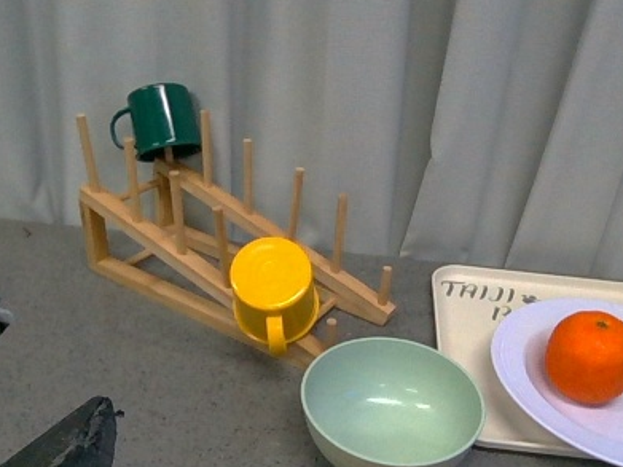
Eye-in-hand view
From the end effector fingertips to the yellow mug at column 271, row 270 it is 0.419 m.
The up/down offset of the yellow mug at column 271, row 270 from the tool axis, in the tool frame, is 0.167 m down.
